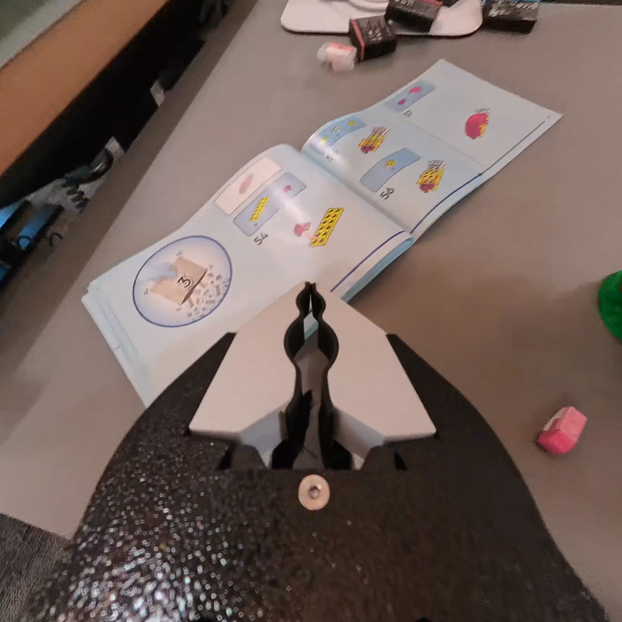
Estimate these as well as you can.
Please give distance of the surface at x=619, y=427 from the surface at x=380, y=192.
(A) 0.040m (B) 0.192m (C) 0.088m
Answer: B
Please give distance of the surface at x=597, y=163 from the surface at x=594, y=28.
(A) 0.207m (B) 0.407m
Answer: A
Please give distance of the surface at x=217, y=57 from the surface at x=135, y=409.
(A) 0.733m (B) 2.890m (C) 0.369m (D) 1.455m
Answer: C
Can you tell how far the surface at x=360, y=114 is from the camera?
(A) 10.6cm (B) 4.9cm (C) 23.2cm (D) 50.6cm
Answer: C
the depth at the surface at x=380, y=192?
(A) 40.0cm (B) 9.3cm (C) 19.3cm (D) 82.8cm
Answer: C
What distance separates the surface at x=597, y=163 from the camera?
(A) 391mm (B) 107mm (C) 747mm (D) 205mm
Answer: D
